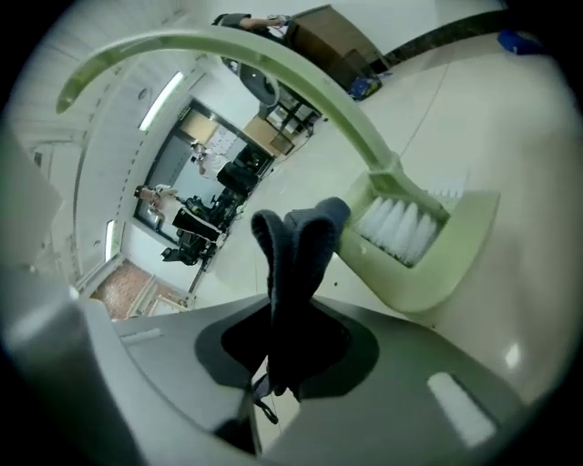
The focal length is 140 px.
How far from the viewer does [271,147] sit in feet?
8.749

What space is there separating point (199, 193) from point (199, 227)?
1.834 m

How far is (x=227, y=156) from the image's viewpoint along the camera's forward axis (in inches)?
109.81

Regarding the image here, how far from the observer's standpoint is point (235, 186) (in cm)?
247.4

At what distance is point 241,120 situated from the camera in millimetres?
2323

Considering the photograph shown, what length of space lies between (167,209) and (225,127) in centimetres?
231.4

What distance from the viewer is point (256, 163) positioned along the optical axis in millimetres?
3034

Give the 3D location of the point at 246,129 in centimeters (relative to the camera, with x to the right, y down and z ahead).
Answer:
(-95.0, -203.0, 240.0)

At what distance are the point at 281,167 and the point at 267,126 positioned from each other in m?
1.885

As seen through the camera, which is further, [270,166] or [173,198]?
[270,166]

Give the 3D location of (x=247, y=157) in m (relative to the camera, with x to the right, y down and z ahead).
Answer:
(-1.056, -1.646, 2.923)

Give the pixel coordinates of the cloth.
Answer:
(291, 246)

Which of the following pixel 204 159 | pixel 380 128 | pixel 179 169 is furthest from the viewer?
pixel 179 169

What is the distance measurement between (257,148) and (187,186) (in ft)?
6.332

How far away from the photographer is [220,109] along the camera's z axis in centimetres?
212.0

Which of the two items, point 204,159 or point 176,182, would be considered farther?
point 176,182

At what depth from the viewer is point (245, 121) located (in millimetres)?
2347

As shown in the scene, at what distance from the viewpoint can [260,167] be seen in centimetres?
308.6

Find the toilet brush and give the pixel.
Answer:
(410,227)
